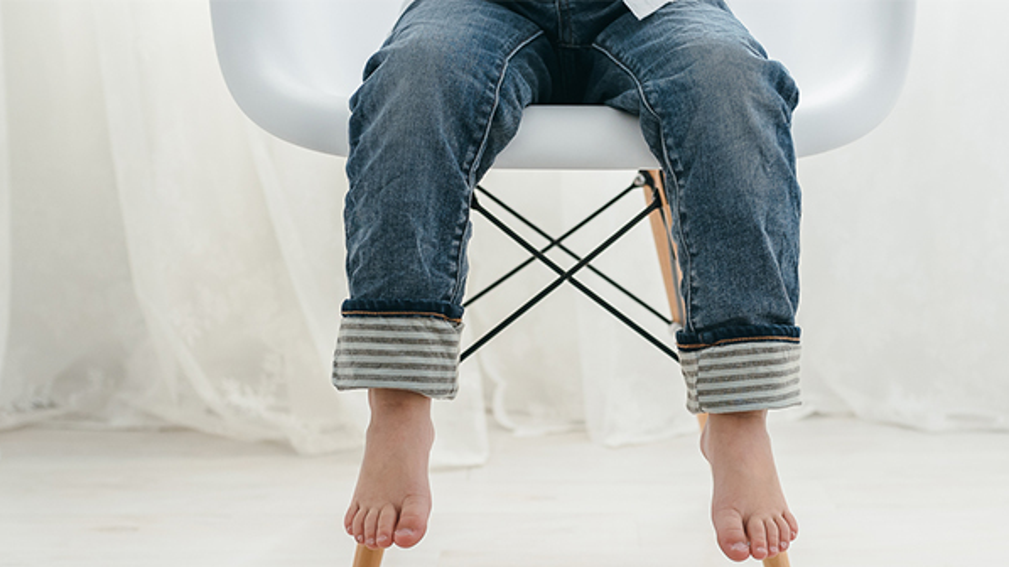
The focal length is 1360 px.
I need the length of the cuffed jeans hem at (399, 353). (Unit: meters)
0.10 m.
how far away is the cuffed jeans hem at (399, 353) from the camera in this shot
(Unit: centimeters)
108 cm.
